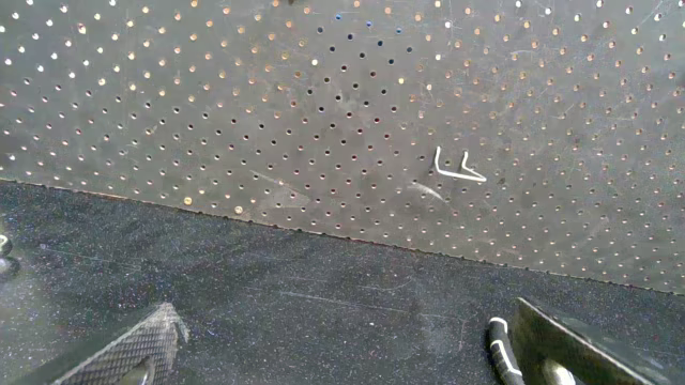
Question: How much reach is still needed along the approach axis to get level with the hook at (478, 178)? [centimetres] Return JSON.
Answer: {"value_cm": 25.0}

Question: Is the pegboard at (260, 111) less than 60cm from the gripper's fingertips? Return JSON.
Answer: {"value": true}

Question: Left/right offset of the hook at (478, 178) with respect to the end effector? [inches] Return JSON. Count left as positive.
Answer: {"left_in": -4.9}

